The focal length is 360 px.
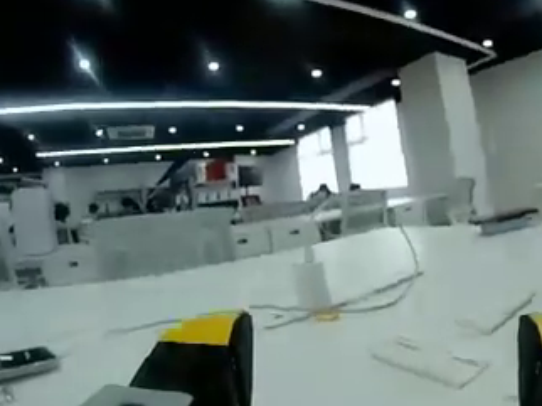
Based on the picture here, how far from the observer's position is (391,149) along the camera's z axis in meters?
5.370

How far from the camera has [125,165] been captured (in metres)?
5.958

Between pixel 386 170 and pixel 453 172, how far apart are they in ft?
5.412

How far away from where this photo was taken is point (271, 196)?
6246mm

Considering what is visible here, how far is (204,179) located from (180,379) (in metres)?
6.050

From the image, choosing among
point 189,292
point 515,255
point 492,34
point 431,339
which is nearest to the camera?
point 431,339

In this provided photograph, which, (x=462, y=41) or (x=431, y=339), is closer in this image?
(x=431, y=339)

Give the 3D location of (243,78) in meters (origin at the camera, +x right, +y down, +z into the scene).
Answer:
(-0.442, -1.660, 4.661)

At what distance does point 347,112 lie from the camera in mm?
5791

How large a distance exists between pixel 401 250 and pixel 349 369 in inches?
21.59

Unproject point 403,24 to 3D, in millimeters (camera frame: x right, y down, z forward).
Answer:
(1372, -2000, 3401)

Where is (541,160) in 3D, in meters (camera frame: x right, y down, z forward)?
(3.382, -0.506, 3.537)

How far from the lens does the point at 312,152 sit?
6.147m

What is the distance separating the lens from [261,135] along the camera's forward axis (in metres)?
6.264

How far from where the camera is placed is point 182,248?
116.2 centimetres

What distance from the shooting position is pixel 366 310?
1.431 ft

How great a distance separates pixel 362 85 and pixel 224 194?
287.4 cm

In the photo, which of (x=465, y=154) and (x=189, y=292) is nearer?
(x=189, y=292)

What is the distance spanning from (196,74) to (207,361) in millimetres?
4744

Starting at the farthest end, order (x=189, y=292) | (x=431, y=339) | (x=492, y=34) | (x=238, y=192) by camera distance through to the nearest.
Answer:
(x=238, y=192) > (x=492, y=34) > (x=189, y=292) > (x=431, y=339)

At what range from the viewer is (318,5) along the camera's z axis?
126.63 inches

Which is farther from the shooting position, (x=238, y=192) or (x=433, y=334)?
(x=238, y=192)

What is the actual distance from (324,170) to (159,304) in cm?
555.3
